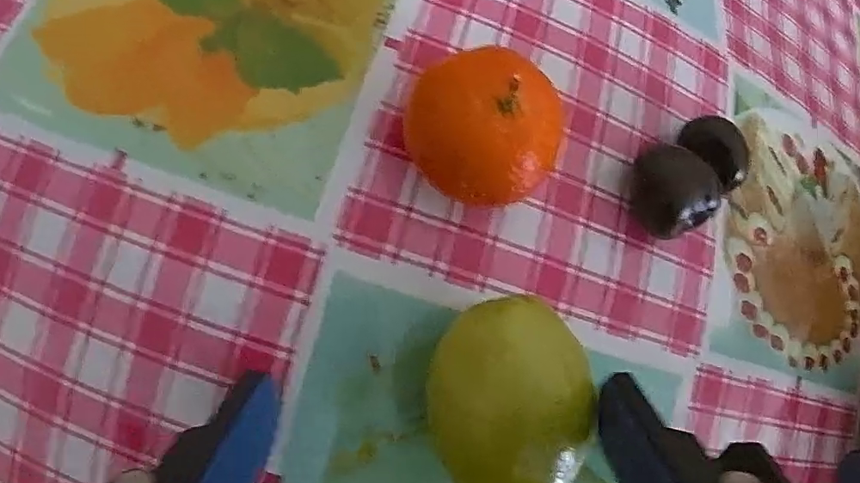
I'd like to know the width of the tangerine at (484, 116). About 3.7cm.
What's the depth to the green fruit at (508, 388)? About 10.2cm.
